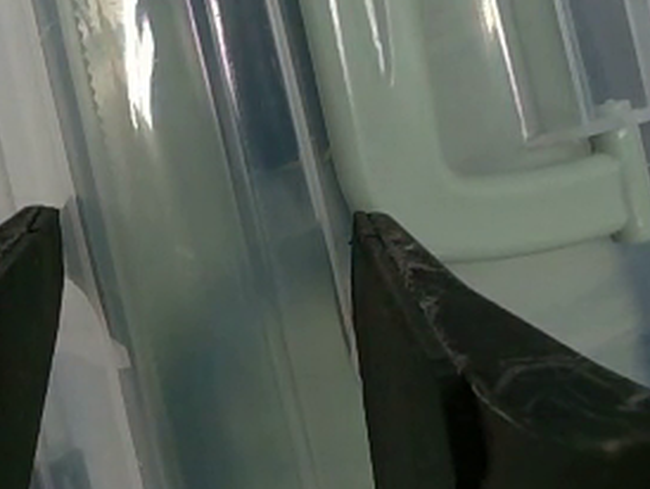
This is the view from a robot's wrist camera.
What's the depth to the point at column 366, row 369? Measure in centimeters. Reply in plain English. Along the camera's viewing axis, the point at column 366, row 369 is 13.4 cm out.
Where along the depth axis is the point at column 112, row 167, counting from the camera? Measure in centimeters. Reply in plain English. The distance from the camera to the point at column 112, row 167 is 16.3 cm.
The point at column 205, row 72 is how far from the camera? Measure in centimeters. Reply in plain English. The point at column 205, row 72 sits 16.5 cm from the camera.
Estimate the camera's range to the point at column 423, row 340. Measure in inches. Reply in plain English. The camera sees the point at column 423, row 340 at a depth of 3.7 in.
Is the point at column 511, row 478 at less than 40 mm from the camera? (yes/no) no
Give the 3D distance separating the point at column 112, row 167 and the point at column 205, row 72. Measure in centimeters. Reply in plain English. distance from the point at column 112, row 167 to the point at column 205, row 72 is roughly 2.4 cm
